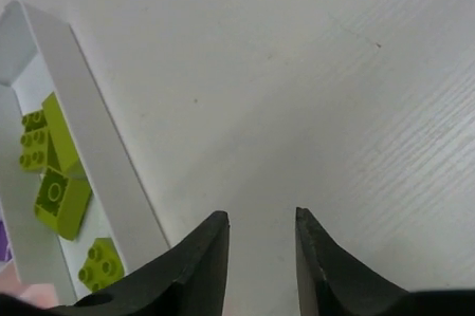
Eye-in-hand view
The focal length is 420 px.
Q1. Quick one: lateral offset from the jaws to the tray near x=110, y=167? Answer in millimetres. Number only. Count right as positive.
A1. -104

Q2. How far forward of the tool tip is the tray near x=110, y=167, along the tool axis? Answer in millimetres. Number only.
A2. 95

